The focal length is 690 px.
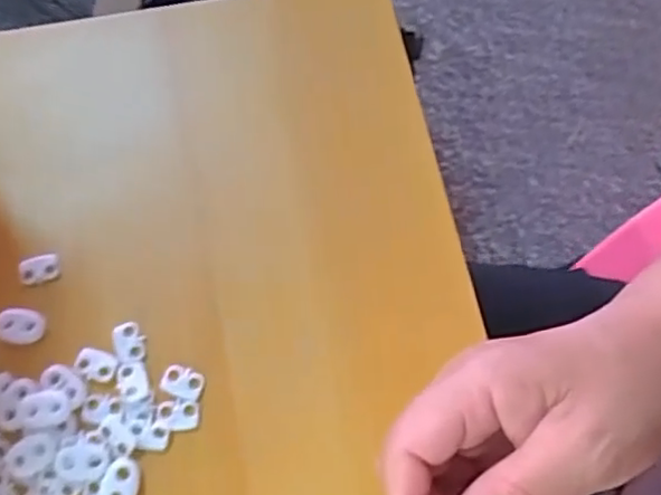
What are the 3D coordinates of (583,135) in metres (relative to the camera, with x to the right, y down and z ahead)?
(0.352, -0.156, 0.975)

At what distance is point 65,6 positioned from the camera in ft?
3.378

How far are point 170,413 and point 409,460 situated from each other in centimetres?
12.0

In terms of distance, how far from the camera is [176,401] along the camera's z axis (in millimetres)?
304

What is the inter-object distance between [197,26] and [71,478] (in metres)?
0.244

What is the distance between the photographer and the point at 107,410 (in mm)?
301

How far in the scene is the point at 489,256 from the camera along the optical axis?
0.909 metres

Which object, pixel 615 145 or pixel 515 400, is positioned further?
pixel 615 145

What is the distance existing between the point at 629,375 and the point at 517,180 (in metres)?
0.732

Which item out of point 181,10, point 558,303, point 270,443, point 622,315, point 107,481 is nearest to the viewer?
point 622,315

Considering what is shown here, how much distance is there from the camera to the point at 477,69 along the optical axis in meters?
0.998

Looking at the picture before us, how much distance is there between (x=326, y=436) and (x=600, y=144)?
2.524 ft

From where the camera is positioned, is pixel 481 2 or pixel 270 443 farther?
pixel 481 2

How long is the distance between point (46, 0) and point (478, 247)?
0.734m

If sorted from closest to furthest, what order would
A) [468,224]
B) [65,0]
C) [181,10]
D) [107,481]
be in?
[107,481], [181,10], [468,224], [65,0]

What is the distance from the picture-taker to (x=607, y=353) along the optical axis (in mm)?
243

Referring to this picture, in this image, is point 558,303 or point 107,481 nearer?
point 107,481

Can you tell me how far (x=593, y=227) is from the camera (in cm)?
91.7

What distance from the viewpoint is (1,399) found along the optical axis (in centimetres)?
30.0

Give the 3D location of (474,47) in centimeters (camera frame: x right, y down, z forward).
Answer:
(21.0, -29.2, 101.2)

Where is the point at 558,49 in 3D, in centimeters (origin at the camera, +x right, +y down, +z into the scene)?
(33.3, -29.0, 102.0)

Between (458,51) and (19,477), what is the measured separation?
875mm

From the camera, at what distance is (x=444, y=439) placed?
0.233 m
